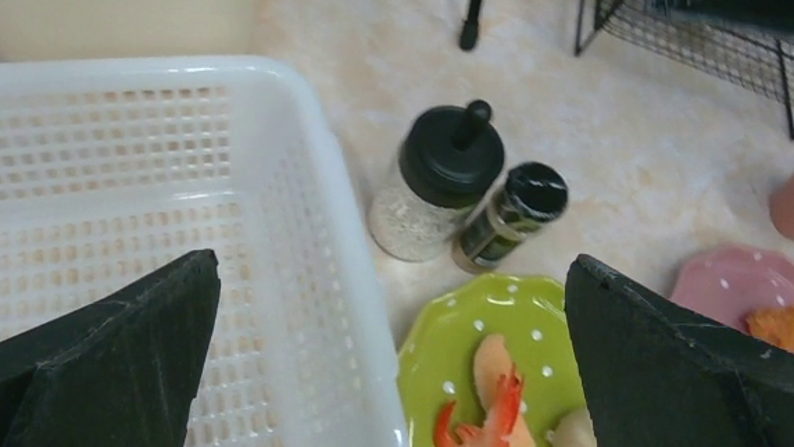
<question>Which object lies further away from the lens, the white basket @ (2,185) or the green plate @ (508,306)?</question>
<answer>The green plate is further away.</answer>
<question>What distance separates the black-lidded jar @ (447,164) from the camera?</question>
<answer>0.351 m.</answer>
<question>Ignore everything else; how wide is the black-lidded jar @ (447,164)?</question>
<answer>About 0.057 m across.</answer>
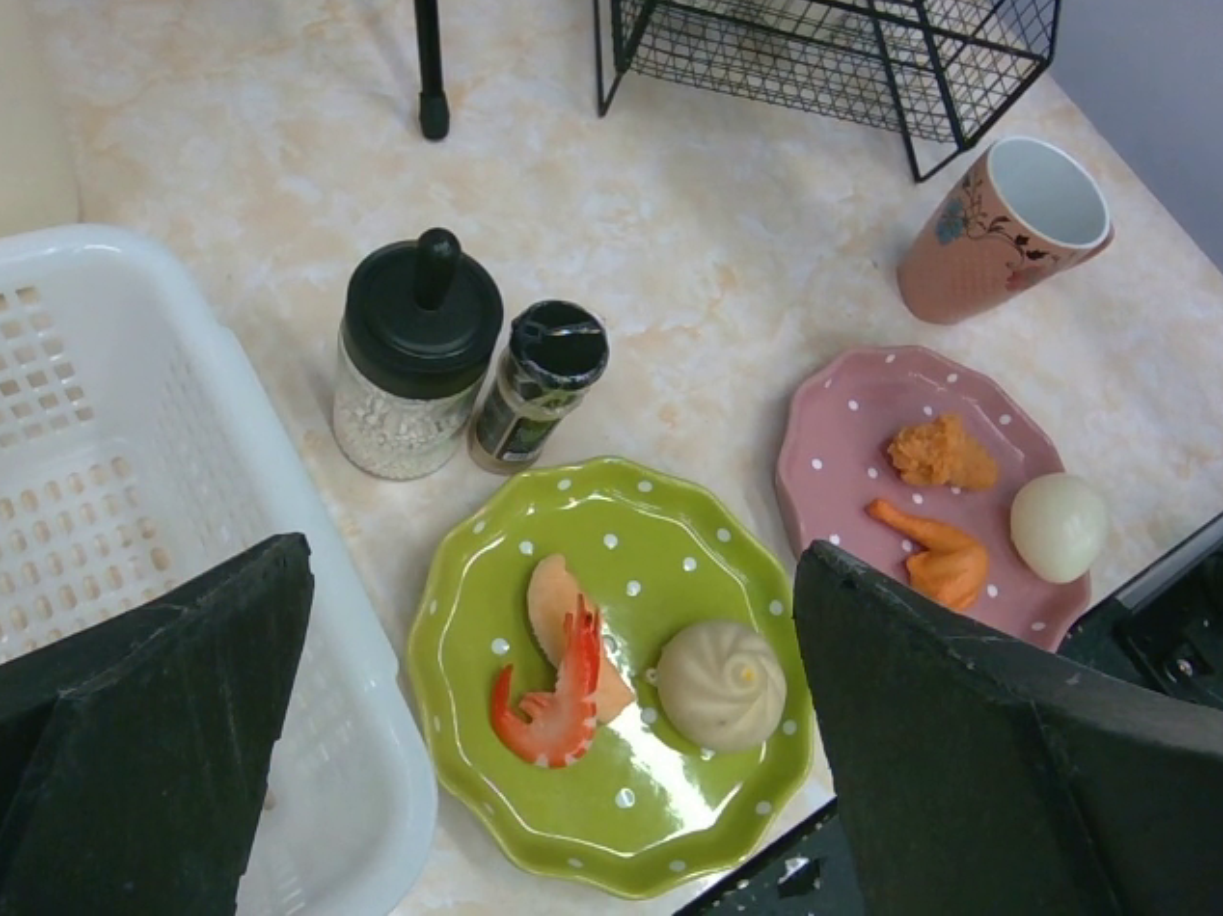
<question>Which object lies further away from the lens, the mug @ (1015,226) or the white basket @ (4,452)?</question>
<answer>The mug is further away.</answer>
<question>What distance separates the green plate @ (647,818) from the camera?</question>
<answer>0.364 m.</answer>
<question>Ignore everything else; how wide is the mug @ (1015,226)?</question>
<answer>About 0.074 m across.</answer>
